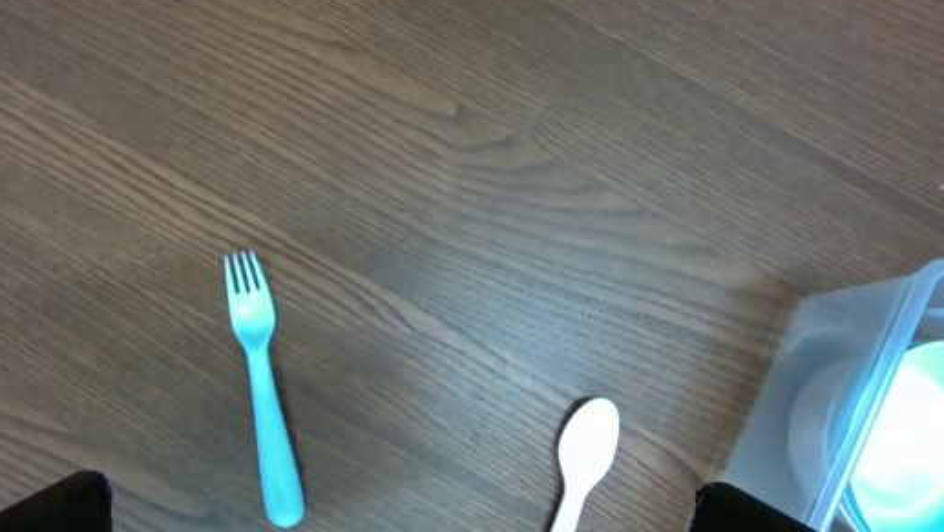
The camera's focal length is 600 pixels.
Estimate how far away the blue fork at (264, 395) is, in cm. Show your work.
Actual size ≈ 15.9 cm
Endpoints: (243, 252), (285, 527)
Apparent size = √((285 − 243)² + (527 − 252)²) = 278 px
Distance from the camera = focal length × actual size ÷ apparent size = 600 × 15.9 ÷ 278 = 34.3 cm
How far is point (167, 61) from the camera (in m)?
0.361
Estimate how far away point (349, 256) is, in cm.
35.7
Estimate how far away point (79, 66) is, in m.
0.359
